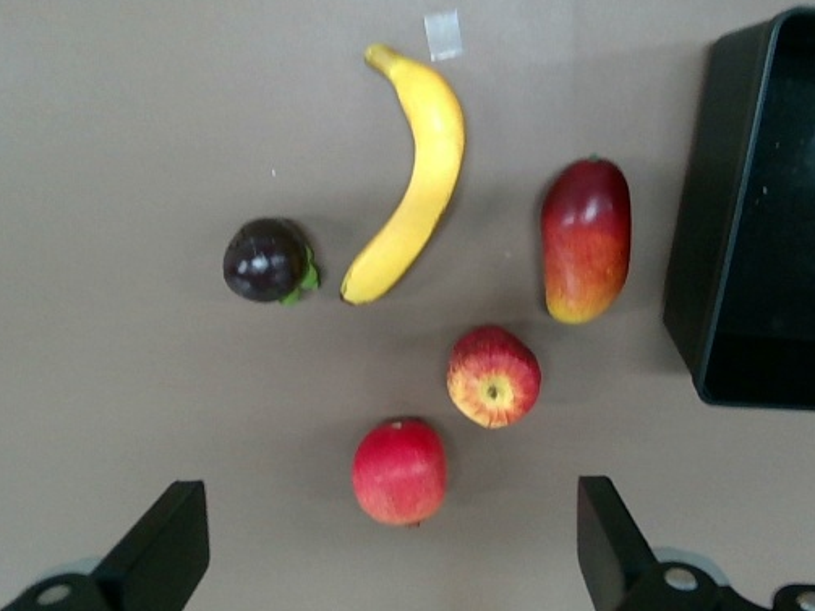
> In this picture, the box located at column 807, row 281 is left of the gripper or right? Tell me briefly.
Confirmed: right.
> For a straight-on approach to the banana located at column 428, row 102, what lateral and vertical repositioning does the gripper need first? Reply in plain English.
Needs 0.5 cm right and 14.2 cm up to point at the banana located at column 428, row 102.
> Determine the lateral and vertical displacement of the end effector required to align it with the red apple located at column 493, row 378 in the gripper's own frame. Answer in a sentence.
To line the gripper up with the red apple located at column 493, row 378 in its own frame, it should move 5.1 cm right and 5.2 cm down.
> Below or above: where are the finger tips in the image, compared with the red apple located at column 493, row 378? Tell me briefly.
The finger tips appear below the red apple located at column 493, row 378 in the image.
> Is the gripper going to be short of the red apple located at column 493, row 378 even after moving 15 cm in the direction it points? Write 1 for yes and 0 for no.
1
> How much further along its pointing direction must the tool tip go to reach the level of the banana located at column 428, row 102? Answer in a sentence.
I'd say 27.8 cm.
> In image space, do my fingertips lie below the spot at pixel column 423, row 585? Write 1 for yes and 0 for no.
0.
